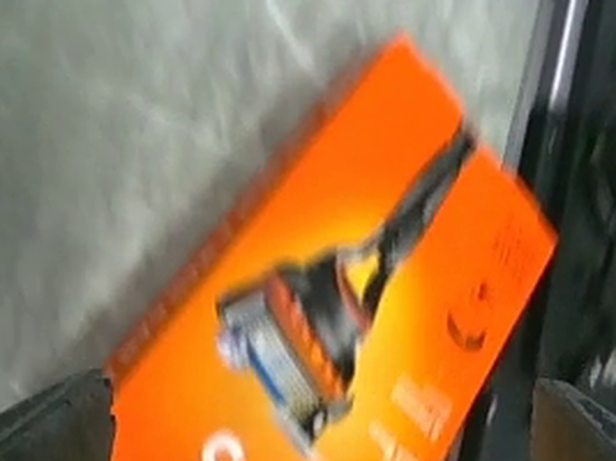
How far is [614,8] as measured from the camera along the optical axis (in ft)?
1.32

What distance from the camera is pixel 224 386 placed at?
0.24 meters

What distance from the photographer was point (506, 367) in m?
0.33

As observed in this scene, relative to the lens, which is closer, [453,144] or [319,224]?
[319,224]

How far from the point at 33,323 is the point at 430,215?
5.08 inches

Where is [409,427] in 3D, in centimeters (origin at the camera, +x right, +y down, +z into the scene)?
(3.2, 6.1, 27.6)

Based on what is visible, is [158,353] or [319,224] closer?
[158,353]

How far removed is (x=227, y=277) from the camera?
24.6 cm

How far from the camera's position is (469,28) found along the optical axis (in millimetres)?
358

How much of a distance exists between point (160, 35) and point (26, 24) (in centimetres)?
4.0

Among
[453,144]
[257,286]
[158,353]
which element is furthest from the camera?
[453,144]

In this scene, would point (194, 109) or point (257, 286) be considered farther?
point (194, 109)

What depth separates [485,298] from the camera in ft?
1.00

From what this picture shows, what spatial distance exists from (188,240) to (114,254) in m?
0.02

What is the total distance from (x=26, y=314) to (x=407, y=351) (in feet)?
0.37

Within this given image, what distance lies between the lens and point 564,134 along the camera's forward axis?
37.2 cm

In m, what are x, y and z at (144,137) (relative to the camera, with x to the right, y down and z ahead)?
(-0.047, -0.026, 0.264)

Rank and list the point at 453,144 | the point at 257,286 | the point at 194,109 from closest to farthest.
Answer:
the point at 257,286 → the point at 194,109 → the point at 453,144

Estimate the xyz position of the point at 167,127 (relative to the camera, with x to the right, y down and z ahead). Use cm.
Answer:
(-4.1, -3.0, 26.9)

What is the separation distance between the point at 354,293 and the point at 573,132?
15.0 cm

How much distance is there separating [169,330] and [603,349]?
205 mm

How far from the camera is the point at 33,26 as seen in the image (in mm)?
249

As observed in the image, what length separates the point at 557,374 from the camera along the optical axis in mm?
343
